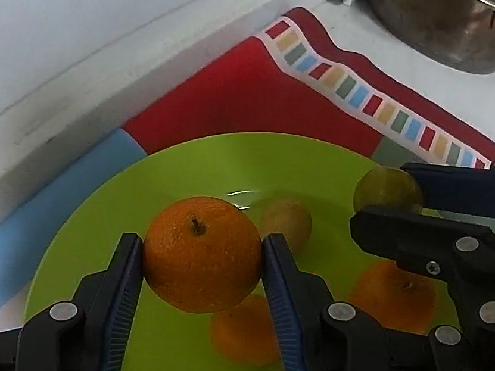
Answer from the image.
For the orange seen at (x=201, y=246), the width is 3 centimeters.
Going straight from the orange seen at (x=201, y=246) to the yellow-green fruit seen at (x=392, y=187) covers 8 centimeters.
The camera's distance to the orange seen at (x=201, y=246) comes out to 10 centimeters.
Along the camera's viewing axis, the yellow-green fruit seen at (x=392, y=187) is 12 centimeters out.
